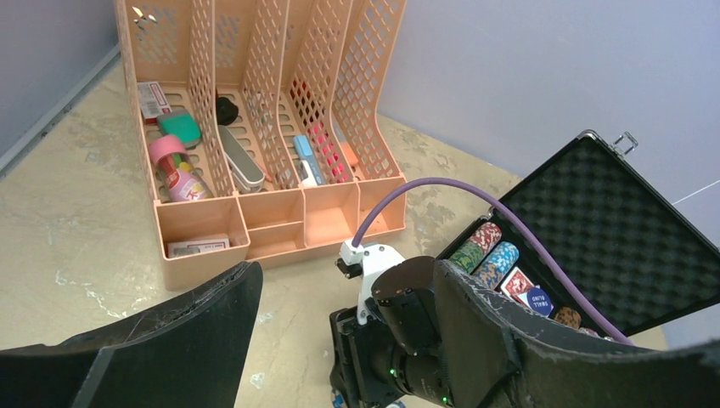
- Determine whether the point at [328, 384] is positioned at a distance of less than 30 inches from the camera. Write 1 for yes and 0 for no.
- 1
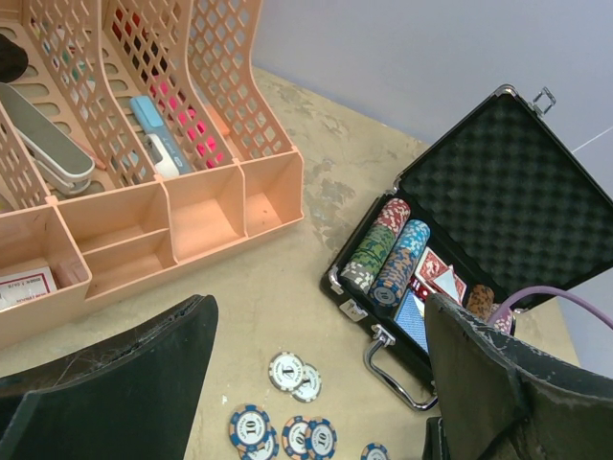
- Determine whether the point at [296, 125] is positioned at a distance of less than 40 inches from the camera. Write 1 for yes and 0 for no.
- 1
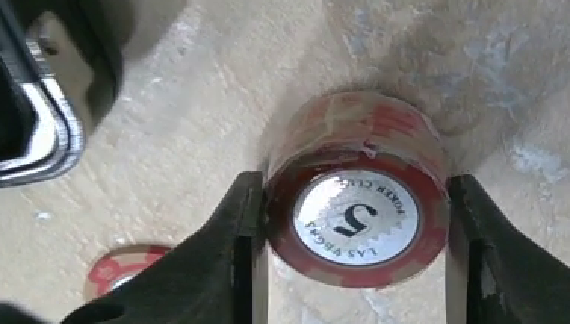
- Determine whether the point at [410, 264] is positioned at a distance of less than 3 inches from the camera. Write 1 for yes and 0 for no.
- 0
